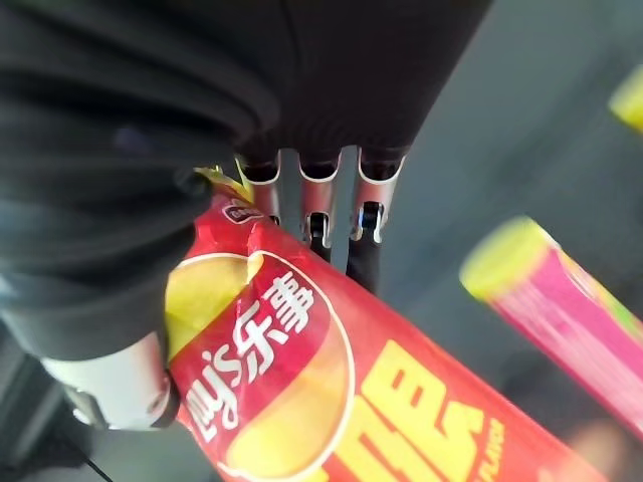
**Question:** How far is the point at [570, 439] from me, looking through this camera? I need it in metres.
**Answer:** About 0.318 m from the camera.

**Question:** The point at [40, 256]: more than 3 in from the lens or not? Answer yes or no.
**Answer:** no

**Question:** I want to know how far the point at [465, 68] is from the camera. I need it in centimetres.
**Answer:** Roughly 37.0 cm from the viewpoint.

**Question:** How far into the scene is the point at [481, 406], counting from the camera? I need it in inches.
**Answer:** Roughly 3.4 in.

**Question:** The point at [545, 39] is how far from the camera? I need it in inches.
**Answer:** That's 13.6 in.

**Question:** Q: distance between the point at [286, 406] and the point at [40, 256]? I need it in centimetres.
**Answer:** approx 6.1 cm

